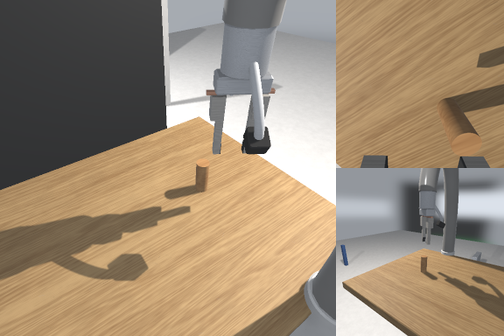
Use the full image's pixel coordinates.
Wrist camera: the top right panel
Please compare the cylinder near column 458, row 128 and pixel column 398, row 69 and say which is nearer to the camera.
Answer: The cylinder near column 458, row 128
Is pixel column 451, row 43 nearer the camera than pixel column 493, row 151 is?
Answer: Yes
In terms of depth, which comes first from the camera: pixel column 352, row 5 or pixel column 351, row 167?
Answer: Pixel column 352, row 5
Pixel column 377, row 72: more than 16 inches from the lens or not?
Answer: No
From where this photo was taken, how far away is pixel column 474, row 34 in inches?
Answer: ~7.8 inches
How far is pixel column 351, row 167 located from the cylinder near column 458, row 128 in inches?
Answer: ~8.2 inches
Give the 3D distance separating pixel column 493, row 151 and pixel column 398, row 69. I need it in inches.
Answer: ~8.0 inches
